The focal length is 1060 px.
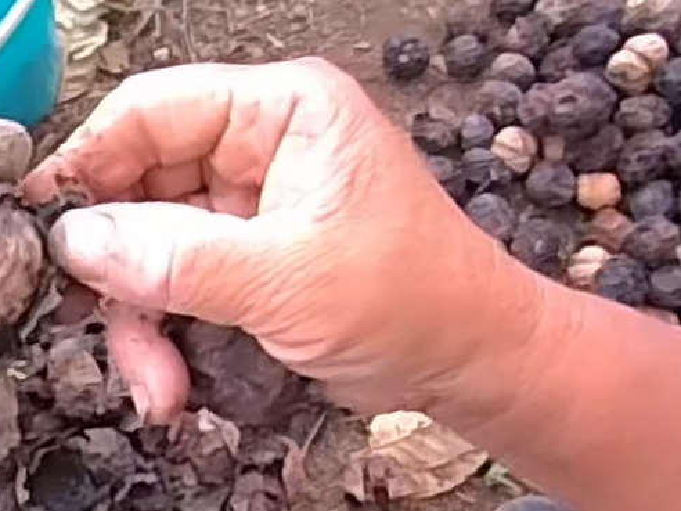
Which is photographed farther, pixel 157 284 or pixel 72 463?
pixel 72 463

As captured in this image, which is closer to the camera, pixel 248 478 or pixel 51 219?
pixel 51 219

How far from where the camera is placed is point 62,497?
0.660 metres

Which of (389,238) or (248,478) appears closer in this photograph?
(389,238)

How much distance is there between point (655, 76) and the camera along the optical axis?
0.859 meters

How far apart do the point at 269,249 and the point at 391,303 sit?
1.15 inches

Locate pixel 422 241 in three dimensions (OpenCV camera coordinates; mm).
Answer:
(19, -3, 242)

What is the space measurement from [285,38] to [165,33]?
10.5cm

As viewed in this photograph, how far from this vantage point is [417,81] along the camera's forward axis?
915 mm

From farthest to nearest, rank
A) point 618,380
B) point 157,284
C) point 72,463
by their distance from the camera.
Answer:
point 72,463
point 618,380
point 157,284

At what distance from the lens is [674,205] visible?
0.836 meters

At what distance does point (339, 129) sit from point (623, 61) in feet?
2.146

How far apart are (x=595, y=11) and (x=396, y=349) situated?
72.7 cm

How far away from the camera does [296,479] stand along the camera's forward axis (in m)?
0.704

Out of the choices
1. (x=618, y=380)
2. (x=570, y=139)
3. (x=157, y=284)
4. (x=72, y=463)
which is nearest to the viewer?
(x=157, y=284)

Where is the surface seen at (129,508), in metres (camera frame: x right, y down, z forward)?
(-0.136, 0.163, 0.684)

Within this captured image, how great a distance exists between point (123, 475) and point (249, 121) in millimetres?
477

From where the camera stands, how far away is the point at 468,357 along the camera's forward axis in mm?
247

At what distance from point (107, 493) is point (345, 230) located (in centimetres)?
49.2

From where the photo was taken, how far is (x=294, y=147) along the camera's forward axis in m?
0.250

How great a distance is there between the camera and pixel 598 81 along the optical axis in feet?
2.697

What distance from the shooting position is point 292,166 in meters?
0.251

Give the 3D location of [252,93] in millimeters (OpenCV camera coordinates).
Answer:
(-21, -38, 248)
